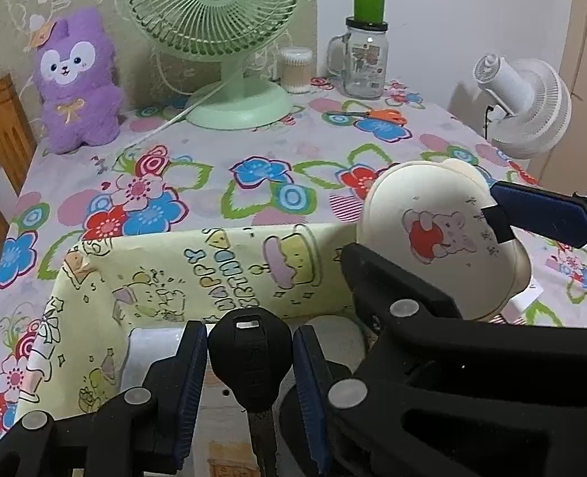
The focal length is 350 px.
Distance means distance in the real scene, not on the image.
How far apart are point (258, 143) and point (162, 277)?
29.3 cm

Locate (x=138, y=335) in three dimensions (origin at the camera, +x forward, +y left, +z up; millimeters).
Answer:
(227, 112, -72)

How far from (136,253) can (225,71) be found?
0.38 m

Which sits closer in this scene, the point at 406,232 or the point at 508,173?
the point at 406,232

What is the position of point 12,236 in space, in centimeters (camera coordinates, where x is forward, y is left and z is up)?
(30.6, 32.7, 0.4)

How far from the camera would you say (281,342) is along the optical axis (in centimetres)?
12.1

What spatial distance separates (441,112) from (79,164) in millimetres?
594

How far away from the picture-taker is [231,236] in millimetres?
183

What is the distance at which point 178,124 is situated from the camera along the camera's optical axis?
1.581 ft

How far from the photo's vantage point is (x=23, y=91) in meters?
0.41

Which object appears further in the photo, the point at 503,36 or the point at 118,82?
the point at 503,36

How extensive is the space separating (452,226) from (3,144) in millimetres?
629

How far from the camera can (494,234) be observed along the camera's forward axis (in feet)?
0.42

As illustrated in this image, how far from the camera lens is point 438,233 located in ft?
0.41

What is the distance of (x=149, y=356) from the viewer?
0.718 feet

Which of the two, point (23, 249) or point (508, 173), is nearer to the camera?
point (23, 249)

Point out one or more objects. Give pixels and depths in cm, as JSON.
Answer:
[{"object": "yellow cartoon-printed box", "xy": [187, 267], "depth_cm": 18.8}, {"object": "black-headed key", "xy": [252, 356], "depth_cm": 11.6}, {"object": "green cap", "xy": [369, 8], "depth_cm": 45.6}, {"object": "cotton-swab tub", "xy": [295, 70], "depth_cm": 54.7}, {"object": "purple plush toy", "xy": [78, 82], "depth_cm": 37.8}, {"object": "green desk fan", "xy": [215, 3], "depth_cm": 30.5}]

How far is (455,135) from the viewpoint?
1.610ft
